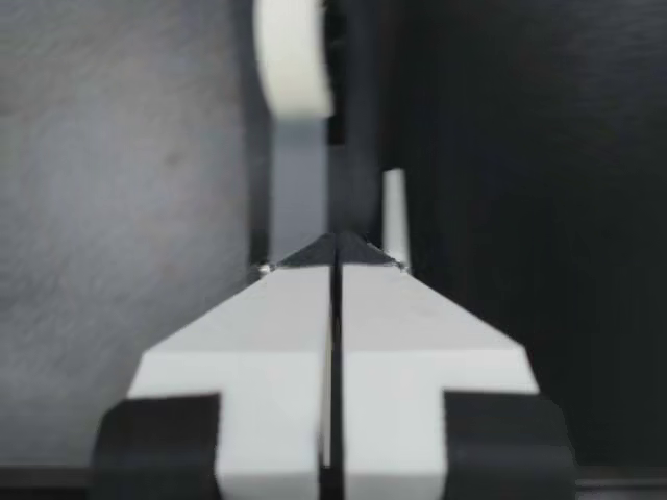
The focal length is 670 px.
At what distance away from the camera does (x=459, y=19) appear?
0.278m

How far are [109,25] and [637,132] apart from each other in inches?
9.31

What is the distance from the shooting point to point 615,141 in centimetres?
26.8

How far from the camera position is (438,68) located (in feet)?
0.916

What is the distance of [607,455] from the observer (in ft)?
0.885

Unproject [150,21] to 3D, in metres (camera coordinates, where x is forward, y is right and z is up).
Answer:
(0.304, -0.082, 0.110)

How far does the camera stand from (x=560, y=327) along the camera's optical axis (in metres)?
0.273

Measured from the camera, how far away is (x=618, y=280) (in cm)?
26.9

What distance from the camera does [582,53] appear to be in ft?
0.885

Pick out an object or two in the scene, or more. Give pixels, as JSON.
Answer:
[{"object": "roll", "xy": [294, 63]}]

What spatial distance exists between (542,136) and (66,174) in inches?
8.47

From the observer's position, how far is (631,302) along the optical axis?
0.880ft

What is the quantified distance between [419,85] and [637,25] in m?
0.089

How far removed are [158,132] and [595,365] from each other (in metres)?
0.215

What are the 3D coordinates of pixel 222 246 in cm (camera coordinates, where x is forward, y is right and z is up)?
(29.9, -4.9, 0.6)
